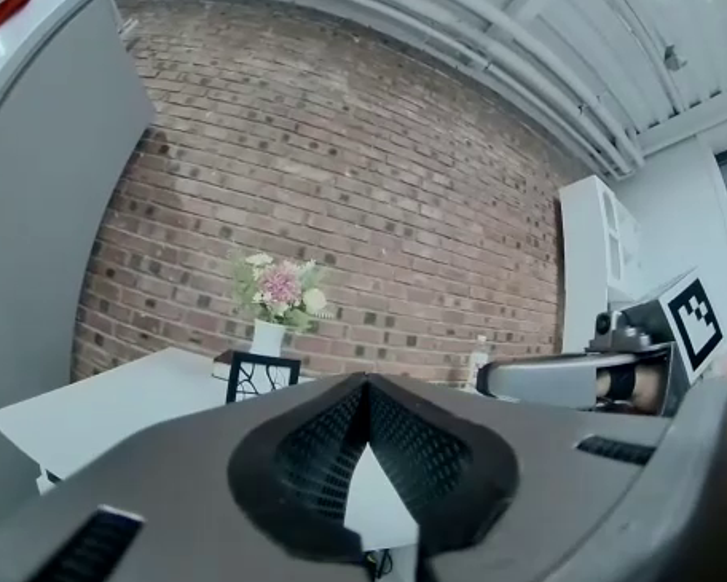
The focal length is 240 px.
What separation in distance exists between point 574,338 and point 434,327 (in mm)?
875

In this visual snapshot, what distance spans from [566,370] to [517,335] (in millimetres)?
1187

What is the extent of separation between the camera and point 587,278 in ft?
3.369

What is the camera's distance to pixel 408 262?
36.38 inches

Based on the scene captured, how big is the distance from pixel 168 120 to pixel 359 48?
1.015m

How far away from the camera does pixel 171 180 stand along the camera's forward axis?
0.662 metres

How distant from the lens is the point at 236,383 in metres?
0.358

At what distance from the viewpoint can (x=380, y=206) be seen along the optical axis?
0.892m

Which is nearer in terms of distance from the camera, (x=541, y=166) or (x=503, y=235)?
(x=503, y=235)

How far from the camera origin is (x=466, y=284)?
1.006 meters

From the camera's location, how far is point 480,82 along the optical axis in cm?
114.0

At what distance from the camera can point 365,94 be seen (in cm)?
88.2

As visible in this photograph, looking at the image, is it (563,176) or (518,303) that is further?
(563,176)

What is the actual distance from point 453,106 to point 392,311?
1175mm

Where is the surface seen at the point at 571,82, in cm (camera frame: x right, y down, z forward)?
(135.5, -126.9, 85.7)

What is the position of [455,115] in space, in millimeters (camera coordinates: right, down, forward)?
(506, -943, 1037)

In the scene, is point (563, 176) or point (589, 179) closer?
point (589, 179)

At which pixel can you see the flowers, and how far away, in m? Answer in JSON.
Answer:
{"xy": [279, 292], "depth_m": 0.358}
